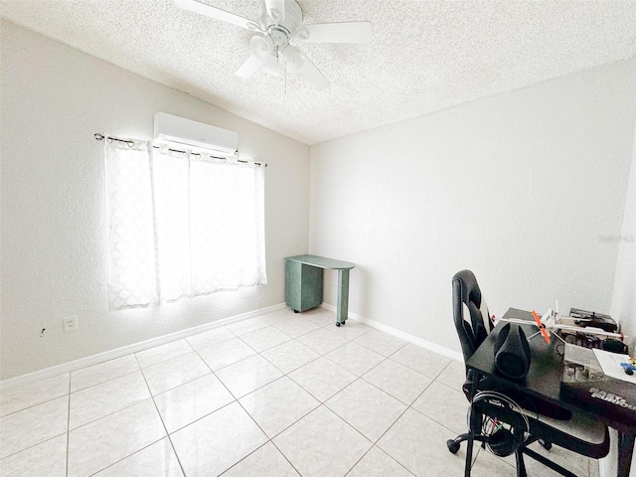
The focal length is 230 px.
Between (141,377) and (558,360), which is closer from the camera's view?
(558,360)

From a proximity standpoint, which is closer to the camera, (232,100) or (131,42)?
(131,42)

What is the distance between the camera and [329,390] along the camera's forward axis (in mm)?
1799

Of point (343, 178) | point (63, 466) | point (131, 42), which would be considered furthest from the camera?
point (343, 178)

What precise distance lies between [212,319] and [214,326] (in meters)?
0.08

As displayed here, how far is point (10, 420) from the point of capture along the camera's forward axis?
1438 millimetres

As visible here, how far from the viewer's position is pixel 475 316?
1.25m

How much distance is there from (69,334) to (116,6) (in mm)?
2385

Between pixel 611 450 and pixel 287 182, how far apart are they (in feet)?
11.2

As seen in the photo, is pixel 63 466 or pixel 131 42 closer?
pixel 63 466

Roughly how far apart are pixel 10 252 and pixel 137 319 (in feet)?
3.25

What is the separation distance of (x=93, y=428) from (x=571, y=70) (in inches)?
154

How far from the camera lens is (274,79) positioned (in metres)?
2.00

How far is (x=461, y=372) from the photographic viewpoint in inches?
80.8

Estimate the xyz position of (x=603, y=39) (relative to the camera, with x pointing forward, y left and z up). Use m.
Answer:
(1.38, -1.68, 1.17)

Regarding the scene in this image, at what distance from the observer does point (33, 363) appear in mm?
1773

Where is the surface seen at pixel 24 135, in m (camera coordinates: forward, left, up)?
(1.67, 2.09, 0.73)

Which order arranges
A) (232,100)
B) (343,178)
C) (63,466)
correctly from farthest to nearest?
(343,178) → (232,100) → (63,466)

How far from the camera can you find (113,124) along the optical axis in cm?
200

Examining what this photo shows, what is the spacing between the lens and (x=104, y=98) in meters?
1.95

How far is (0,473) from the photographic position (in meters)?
1.14

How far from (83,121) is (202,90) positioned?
3.24 ft

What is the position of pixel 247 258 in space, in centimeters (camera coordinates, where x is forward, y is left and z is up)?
(289, 87, -25)
